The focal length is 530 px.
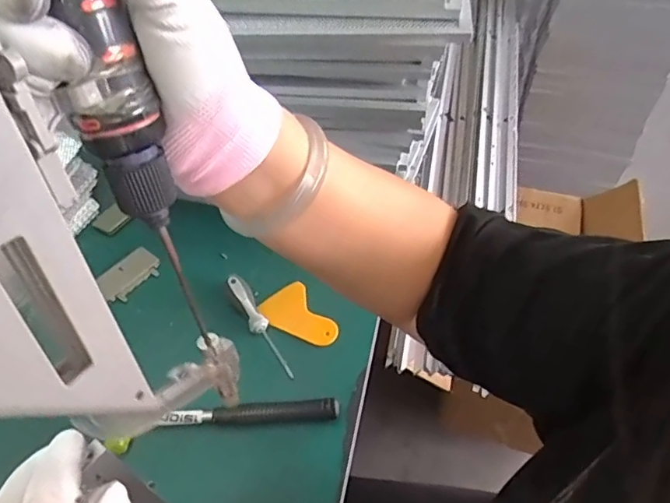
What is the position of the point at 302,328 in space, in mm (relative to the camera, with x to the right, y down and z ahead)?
(-39, 93, 632)

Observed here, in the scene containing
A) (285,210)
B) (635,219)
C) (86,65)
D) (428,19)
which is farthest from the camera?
(635,219)

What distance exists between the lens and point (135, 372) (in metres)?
0.242

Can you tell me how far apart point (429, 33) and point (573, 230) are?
3.000 ft

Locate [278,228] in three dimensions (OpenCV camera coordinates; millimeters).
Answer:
(-33, -14, 312)

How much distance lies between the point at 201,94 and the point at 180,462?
43.0 centimetres

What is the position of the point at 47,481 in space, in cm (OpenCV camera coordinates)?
(-13.0, 10.4, 24.0)

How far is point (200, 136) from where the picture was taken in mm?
239

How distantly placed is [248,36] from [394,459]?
109.7cm

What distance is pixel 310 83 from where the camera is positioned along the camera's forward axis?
0.531 metres

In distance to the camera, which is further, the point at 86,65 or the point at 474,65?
the point at 474,65

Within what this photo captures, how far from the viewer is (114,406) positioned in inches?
9.20

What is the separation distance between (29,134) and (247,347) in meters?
0.476

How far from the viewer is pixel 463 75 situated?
116.4 centimetres

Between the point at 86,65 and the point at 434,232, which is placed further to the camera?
the point at 434,232

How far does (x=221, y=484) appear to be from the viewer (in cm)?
53.7

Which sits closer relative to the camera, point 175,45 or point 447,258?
point 175,45

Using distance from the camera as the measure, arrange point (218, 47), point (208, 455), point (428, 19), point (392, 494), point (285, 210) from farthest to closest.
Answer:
point (392, 494) > point (208, 455) > point (428, 19) > point (285, 210) > point (218, 47)

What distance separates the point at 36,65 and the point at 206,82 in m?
0.062

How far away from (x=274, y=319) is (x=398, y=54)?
0.331 m

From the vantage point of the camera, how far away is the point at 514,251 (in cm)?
34.3

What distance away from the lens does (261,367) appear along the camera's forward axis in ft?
2.059

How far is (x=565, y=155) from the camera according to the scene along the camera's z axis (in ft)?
5.256
